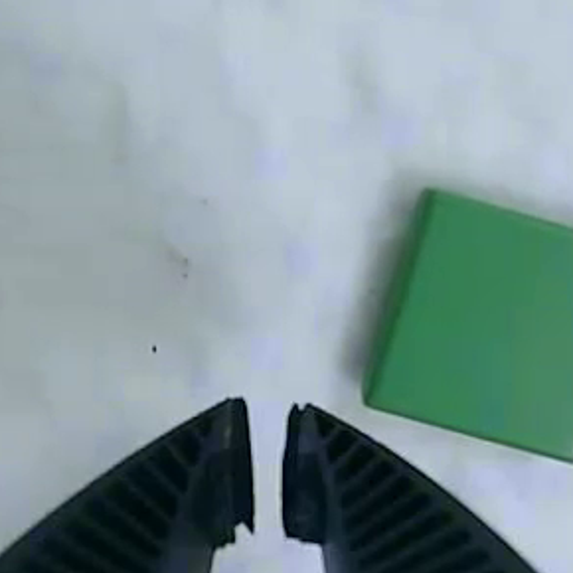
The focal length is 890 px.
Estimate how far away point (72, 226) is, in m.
0.143
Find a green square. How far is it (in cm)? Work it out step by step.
Pixel: (510, 327)
Edges: (472, 435), (535, 217)
Size in pixels = √((535 − 472)² + (435 − 217)²) = 227 px
Actual size ≈ 3.5 cm
Depth = focal length × actual size ÷ size in pixels = 890 × 3.5 ÷ 227 = 13.7 cm
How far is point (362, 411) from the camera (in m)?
0.149
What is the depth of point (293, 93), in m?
0.139
